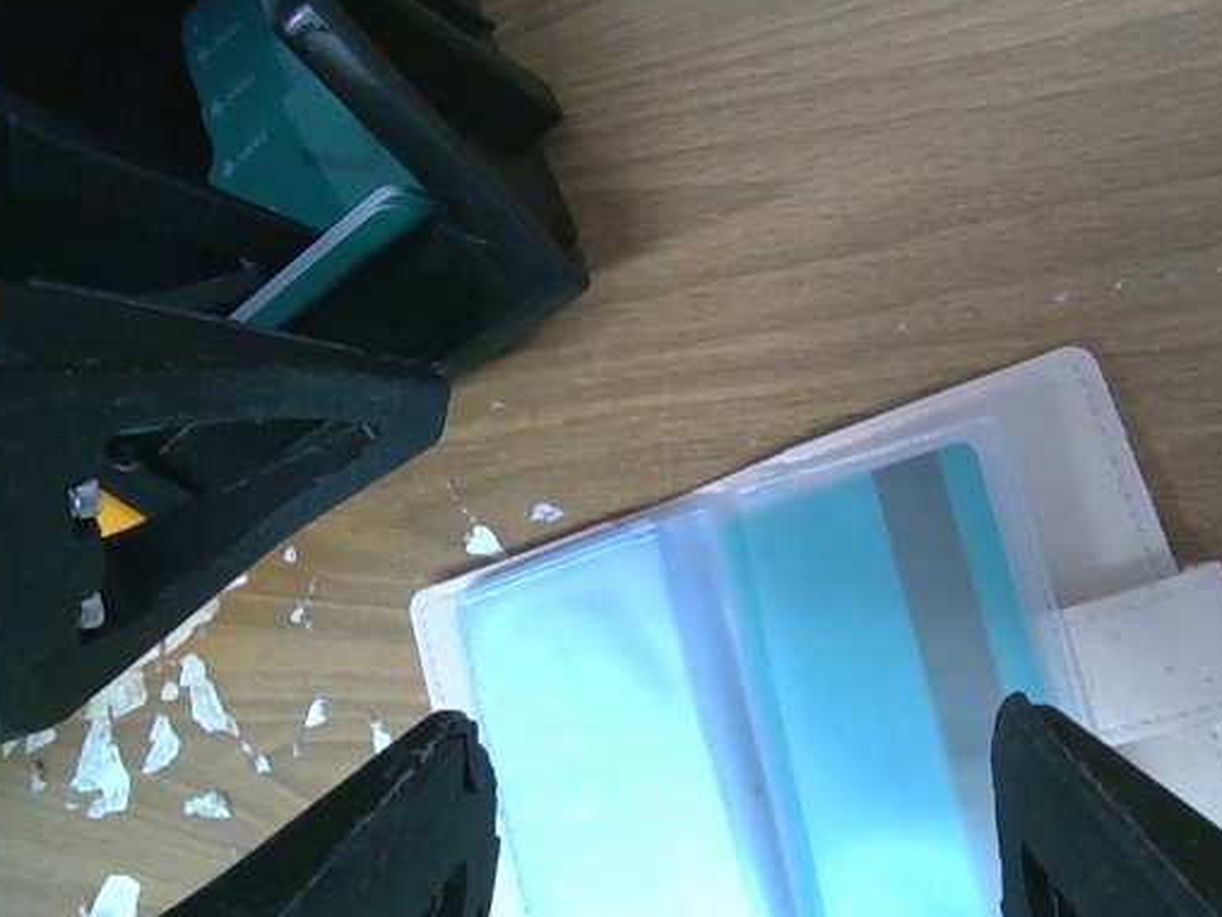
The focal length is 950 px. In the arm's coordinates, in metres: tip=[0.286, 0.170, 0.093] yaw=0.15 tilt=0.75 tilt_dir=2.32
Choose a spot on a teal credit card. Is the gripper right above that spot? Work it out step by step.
Teal credit card: pixel (888, 646)
Going straight down, the gripper lands at: (936, 687)
Gap right in the picture ≈ -0.008 m
Gap up in the picture ≈ 0.006 m
Picture right, in the arm's axes = (cos(yaw), sin(yaw)) = (cos(0.15), sin(0.15)) = (0.989, 0.149)
Picture up, in the arm's axes = (-sin(yaw), cos(yaw)) = (-0.149, 0.989)
Move = gap right × picture right + gap up × picture up = -0.008 × (0.989, 0.149) + 0.006 × (-0.149, 0.989) = (-0.009, 0.005) m
Goal = tip + move = (0.286, 0.170) + (-0.009, 0.005) = (0.277, 0.175) m
Distance to move = √((-0.009)² + 0.005²) = 0.010 m
Lined up (within 0.02 m)? 0.010 < 0.02, so yes
